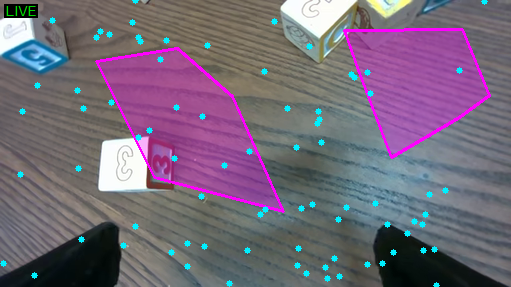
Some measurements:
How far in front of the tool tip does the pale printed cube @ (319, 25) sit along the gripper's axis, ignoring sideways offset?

0.078 m.

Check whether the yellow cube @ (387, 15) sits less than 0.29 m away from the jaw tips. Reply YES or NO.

YES.

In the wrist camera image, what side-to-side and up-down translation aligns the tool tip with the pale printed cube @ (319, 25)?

Right by 0.035 m / up by 0.071 m.

